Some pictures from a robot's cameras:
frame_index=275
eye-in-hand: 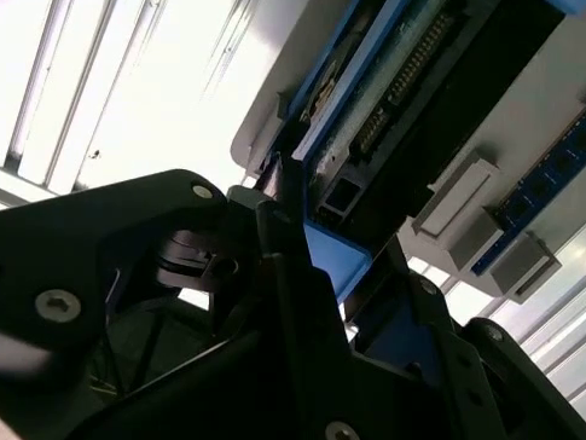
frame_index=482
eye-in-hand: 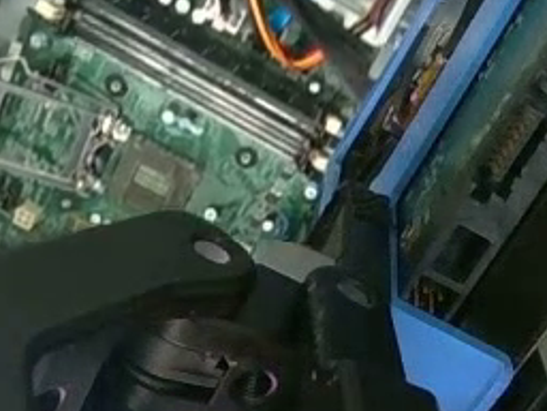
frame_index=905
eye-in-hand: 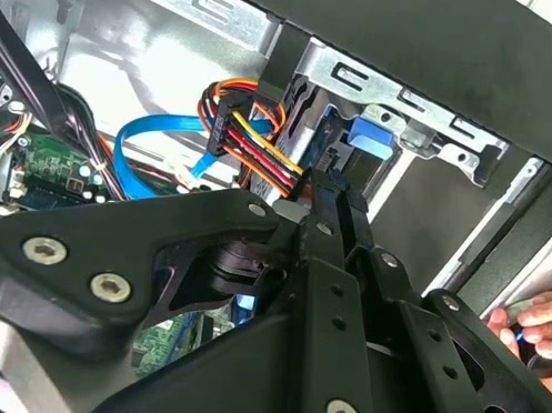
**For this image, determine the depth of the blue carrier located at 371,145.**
16.3 cm

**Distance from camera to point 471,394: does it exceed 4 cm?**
yes

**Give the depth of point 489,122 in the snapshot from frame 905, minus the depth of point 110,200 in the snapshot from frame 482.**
-33.9 cm

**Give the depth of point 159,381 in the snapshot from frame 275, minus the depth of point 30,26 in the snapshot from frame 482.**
-38.7 cm

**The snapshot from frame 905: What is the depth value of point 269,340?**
8.0 cm

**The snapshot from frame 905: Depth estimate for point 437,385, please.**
7.5 cm

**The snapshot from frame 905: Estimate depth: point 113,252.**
7.7 cm

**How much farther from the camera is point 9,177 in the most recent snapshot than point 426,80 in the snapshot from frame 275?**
21.2 cm

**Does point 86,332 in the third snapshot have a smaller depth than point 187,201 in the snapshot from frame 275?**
yes

